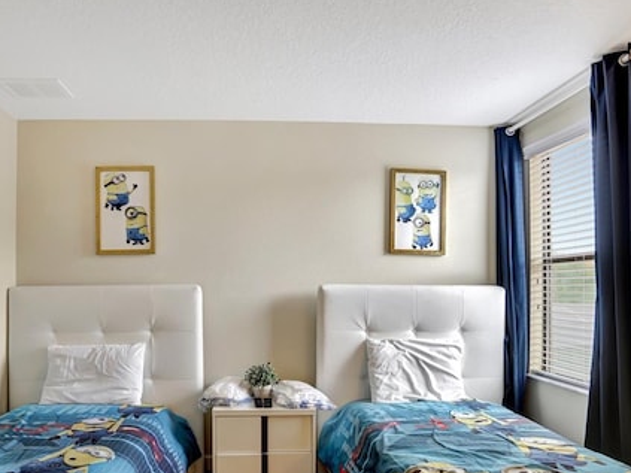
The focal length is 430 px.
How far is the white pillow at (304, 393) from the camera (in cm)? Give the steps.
Edges: (272, 400), (334, 404)
Actual size ≈ 37.1 cm
Size in pixels = √((334 − 272)² + (404 − 400)²) = 62 px
Distance = focal length × actual size ÷ size in pixels = 430 × 37.1 ÷ 62 = 257.3 cm
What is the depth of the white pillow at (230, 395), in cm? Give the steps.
Edges: (199, 402), (252, 398)
Actual size ≈ 32.2 cm
Size in pixels = √((252 − 199)² + (402 − 398)²) = 53 px
Distance = focal length × actual size ÷ size in pixels = 430 × 32.2 ÷ 53 = 261.2 cm
